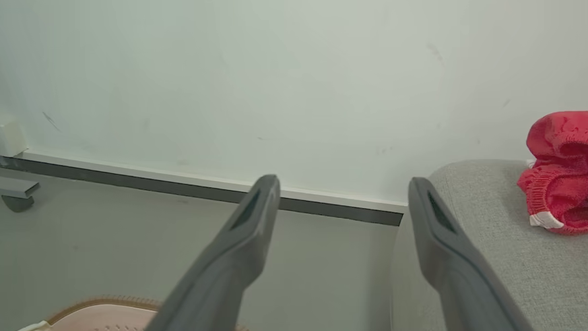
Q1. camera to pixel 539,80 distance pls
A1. 55.7 cm

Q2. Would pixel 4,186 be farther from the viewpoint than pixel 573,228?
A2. Yep

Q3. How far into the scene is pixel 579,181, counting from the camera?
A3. 26.6 cm

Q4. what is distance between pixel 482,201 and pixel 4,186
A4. 101.0 cm

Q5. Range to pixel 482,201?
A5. 34.8 cm

